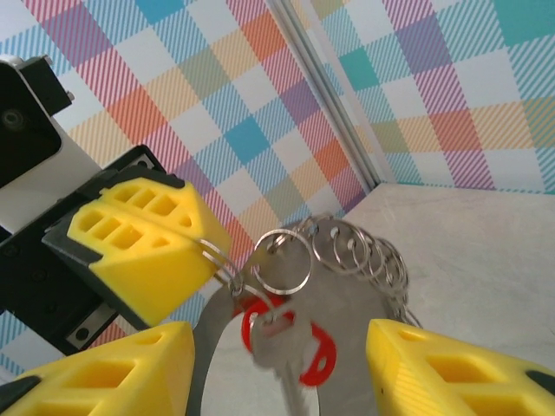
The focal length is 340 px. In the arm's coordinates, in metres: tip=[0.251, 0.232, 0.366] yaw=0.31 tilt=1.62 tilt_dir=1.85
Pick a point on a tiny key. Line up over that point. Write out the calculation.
Tiny key: at (283, 345)
Spot straight below the gripper: below the picture
Gap right in the picture ≈ -0.011 m
Gap up in the picture ≈ 0.022 m
Picture right, in the arm's axes = (cos(yaw), sin(yaw)) = (cos(0.31), sin(0.31)) = (0.952, 0.305)
Picture up, in the arm's axes = (-sin(yaw), cos(yaw)) = (-0.305, 0.952)
Move = gap right × picture right + gap up × picture up = -0.011 × (0.952, 0.305) + 0.022 × (-0.305, 0.952) = (-0.017, 0.018) m
Goal = tip + move = (0.251, 0.232) + (-0.017, 0.018) = (0.234, 0.250) m
Length of the move = √((-0.017)² + 0.018²) = 0.025 m
Already lined up (within 0.02 m)? 0.025 ≥ 0.02, so no
